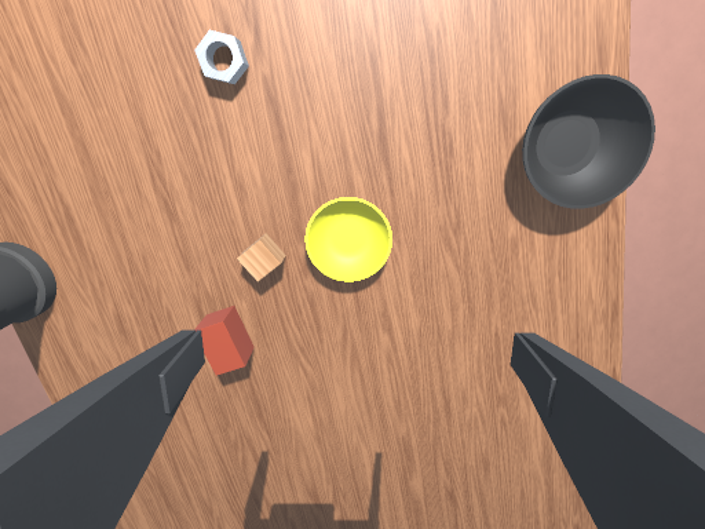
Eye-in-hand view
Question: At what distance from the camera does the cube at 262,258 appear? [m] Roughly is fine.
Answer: It's roughly 0.41 meters from the lens.

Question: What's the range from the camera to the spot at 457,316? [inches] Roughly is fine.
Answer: About 18 inches.

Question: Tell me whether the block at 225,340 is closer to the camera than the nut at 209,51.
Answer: No

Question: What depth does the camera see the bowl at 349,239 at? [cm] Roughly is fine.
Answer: 43 centimeters, roughly.

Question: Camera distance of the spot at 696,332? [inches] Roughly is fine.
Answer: The spot at 696,332 sits about 57 inches away.

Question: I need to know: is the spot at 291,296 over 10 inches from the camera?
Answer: Yes

